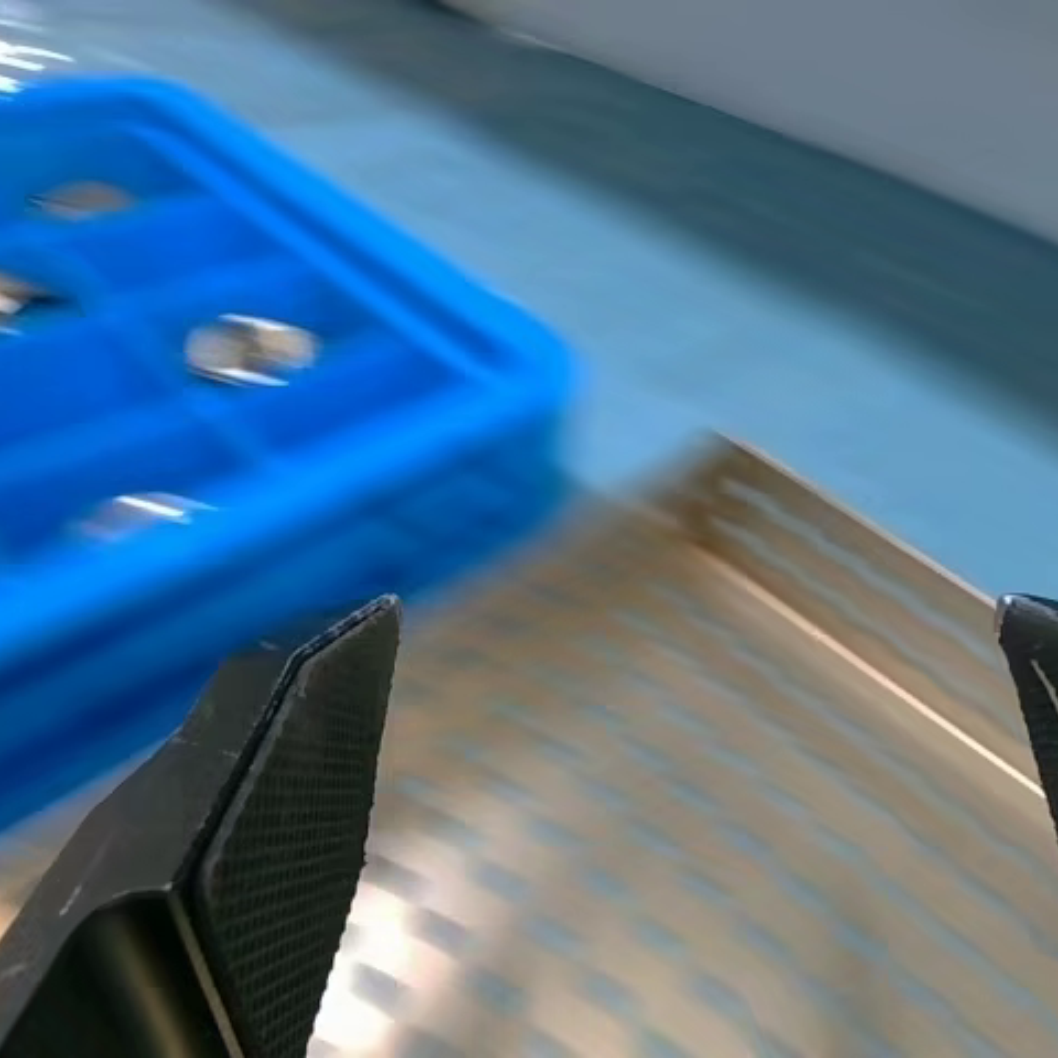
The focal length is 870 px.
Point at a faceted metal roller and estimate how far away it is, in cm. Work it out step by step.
Position in the image: (236, 351)
Opposite edges: (188, 340), (312, 363)
Span in the image = √((312 − 188)² + (363 − 340)²) = 126 px
Actual span ≈ 3.5 cm
Depth = focal length × actual span ÷ span in the image = 870 × 3.5 ÷ 126 = 24.2 cm
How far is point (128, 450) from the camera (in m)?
0.205
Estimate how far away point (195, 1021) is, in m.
0.059
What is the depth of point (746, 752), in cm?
20.7
